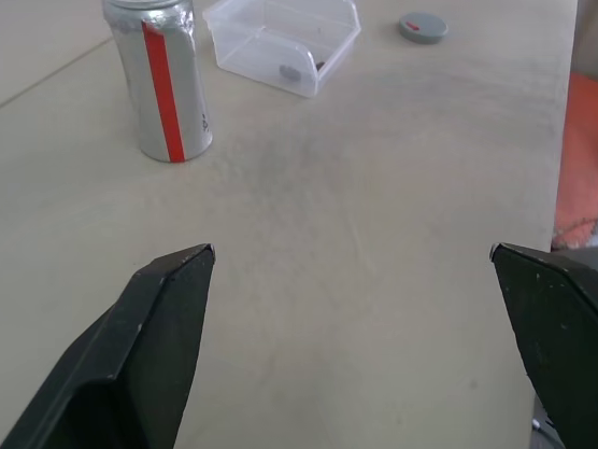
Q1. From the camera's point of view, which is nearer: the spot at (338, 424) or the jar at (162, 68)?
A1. The spot at (338, 424)

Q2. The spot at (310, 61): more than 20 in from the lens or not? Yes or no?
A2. No

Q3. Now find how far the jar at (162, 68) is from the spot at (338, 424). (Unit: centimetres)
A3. Approx. 21.0 cm

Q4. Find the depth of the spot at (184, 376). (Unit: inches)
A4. Approx. 3.1 in

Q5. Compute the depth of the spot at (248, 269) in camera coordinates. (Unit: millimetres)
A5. Approx. 235 mm

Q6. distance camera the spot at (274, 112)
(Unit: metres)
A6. Approx. 0.331 m

